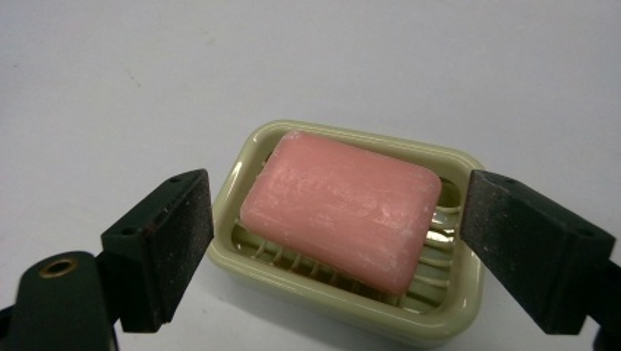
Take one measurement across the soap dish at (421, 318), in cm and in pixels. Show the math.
Real span ≈ 8.7 cm
Opposite edges: (335, 316), (368, 133)
Span in pixels = √((368 − 335)² + (316 − 133)²) = 186 px
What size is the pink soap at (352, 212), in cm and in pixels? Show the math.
Real span ≈ 7.4 cm
Opposite edges: (256, 180), (424, 236)
Span in pixels = √((424 − 256)² + (236 − 180)²) = 177 px
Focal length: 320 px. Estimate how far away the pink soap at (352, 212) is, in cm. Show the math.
Distance from the camera = focal length × real span / span in pixels = 320 × 7.4 / 177 = 13.4 cm
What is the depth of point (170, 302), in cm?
7.1
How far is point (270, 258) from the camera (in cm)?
15.1
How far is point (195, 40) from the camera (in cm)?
27.6
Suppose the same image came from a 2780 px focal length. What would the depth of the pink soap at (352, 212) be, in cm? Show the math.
Distance from the camera = focal length × real span / span in pixels = 2780 × 7.4 / 177 = 116.2 cm
